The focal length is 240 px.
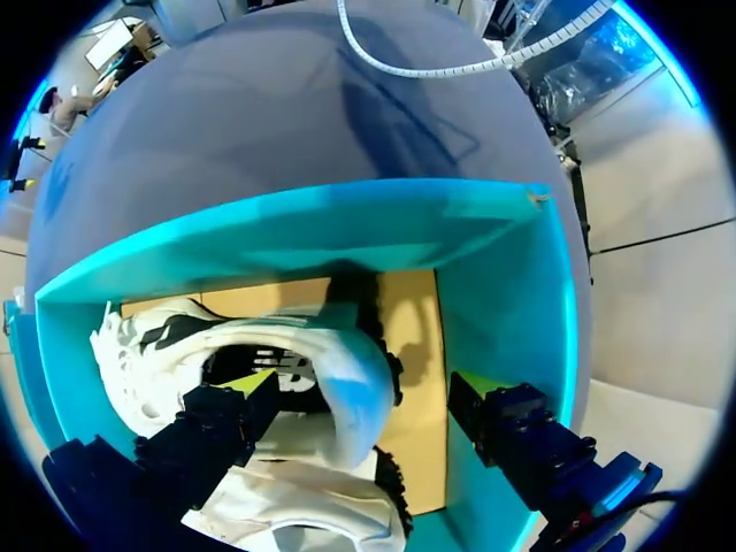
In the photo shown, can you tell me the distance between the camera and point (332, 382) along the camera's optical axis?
0.077m

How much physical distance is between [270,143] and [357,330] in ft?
0.686

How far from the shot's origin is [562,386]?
0.064 meters

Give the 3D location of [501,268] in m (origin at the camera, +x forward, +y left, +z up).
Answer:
(0.105, -0.066, 0.006)

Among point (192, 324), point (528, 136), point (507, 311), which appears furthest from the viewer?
point (528, 136)

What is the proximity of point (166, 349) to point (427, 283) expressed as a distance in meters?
0.192

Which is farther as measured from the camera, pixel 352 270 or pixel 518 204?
pixel 352 270

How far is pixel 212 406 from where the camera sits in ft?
0.200

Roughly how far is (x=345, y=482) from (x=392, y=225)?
18.9cm

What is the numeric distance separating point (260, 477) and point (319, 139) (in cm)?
32.3

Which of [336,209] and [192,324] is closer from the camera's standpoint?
[336,209]

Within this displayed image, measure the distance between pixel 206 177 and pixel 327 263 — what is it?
0.188 meters

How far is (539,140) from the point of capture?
0.233m

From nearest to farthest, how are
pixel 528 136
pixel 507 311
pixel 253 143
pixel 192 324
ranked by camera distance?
pixel 507 311, pixel 192 324, pixel 253 143, pixel 528 136

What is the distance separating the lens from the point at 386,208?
0.071 metres

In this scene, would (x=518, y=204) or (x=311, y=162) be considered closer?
(x=518, y=204)

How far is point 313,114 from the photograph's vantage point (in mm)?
214

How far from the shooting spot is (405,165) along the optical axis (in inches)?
8.42

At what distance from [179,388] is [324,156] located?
0.219 m

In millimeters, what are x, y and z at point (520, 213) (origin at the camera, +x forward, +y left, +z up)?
(77, -59, 26)

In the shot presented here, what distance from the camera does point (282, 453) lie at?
97mm

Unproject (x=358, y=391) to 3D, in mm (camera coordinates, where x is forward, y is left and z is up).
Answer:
(79, 3, -38)

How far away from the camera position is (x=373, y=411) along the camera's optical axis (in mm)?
81
